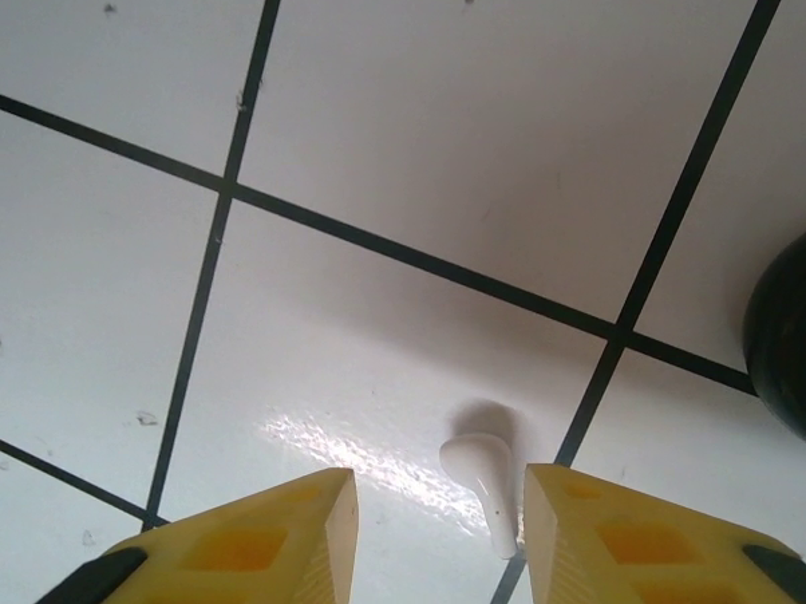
Is the fingertip distance to the white earbud at [474, 460] shorter than 2.2 cm? Answer yes or no.
no
